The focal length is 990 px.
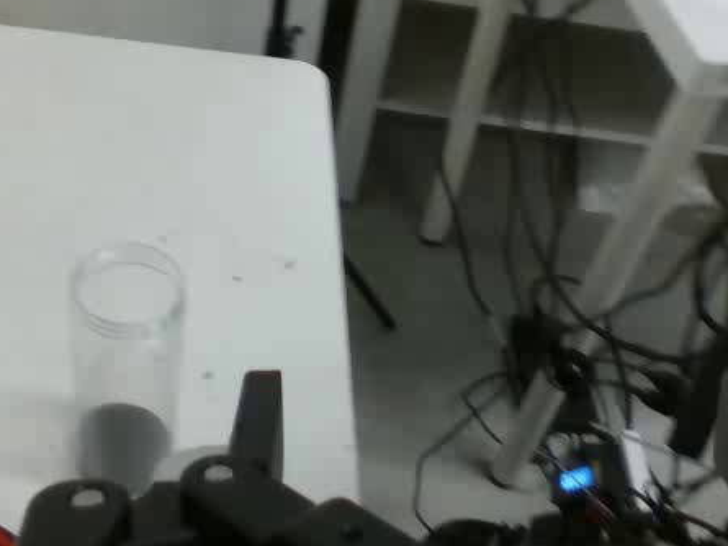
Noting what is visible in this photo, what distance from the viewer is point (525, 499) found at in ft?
4.462

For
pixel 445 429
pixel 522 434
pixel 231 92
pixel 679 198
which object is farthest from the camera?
pixel 679 198

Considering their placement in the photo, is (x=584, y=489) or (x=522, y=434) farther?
(x=522, y=434)

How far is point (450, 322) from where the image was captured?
60.55 inches

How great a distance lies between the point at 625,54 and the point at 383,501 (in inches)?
33.87

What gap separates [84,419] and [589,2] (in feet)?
3.280

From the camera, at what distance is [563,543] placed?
951mm

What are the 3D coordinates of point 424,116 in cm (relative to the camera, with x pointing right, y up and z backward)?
(11.3, 29.3, -185.8)

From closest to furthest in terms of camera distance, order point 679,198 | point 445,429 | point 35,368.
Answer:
point 35,368
point 445,429
point 679,198

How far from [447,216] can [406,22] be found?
1.085 ft

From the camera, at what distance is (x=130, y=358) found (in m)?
0.531

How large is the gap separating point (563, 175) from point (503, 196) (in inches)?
4.40

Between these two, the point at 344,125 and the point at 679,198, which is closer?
the point at 344,125

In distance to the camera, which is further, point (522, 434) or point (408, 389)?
point (408, 389)

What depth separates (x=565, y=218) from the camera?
1692 mm

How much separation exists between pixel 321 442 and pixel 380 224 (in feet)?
3.209

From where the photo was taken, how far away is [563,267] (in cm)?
161.1

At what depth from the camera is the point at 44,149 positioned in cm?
84.2

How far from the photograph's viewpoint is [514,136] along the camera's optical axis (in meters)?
1.526

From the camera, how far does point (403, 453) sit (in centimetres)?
136.4

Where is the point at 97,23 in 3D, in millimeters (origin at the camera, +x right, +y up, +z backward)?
(-353, 330, -1312)

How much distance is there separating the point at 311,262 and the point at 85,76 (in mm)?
294

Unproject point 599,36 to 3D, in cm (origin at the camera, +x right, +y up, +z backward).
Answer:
(39.6, 39.9, -169.3)
